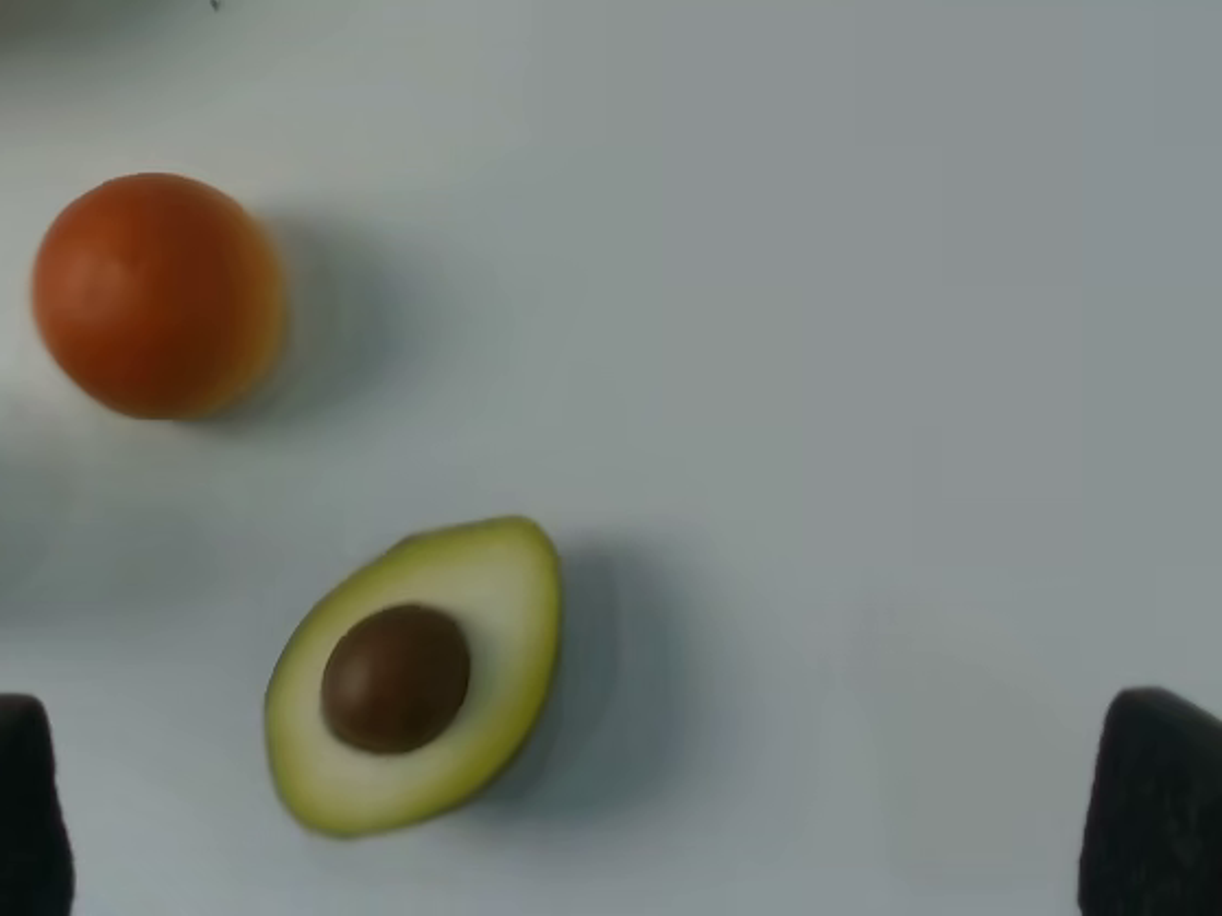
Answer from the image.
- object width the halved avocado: 6.3cm.
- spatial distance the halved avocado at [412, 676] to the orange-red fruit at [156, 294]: 11.4cm.
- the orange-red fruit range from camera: 33.4cm.
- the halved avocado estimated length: 9.0cm.
